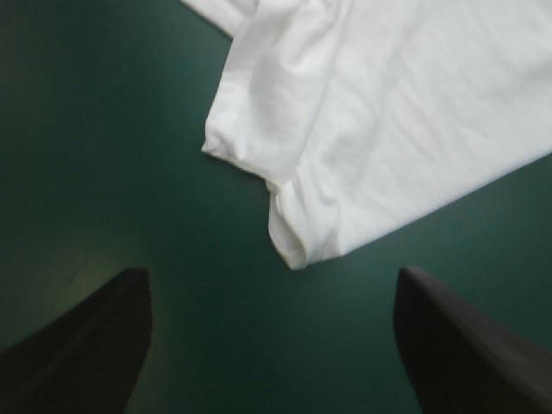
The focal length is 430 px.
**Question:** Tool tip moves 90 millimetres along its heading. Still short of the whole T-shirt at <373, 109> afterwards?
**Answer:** Yes.

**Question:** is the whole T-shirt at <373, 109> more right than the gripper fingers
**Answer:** Yes.

